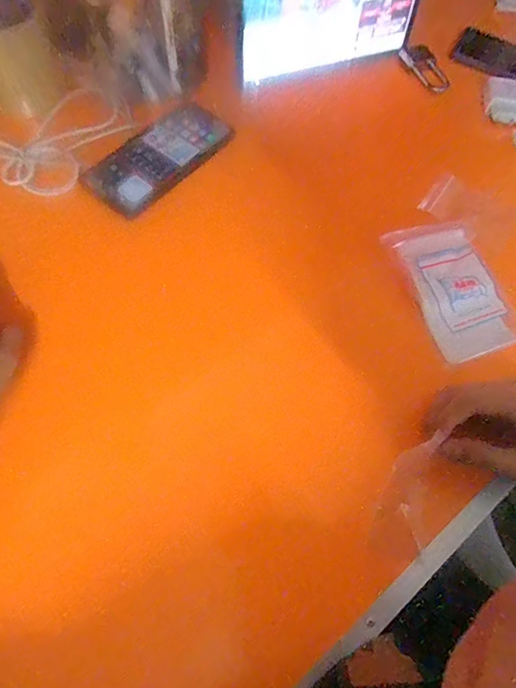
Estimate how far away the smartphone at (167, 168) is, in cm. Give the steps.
Edge pixels: (102, 201), (215, 115)
Physical size across the view ≈ 15.7 cm
Size in the image = √((215 - 102)² + (201 - 115)²) = 142 px
Focal length ≈ 410 px
Depth = focal length × physical size / size in the image = 410 × 15.7 / 142 = 45.3 cm
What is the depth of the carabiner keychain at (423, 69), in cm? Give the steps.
Edge pixels: (405, 45), (443, 92)
Physical size across the view ≈ 8.2 cm
Size in the image = √((443 - 405)² + (92 - 45)²) = 60 px
Depth = focal length × physical size / size in the image = 410 × 8.2 / 60 = 56.0 cm
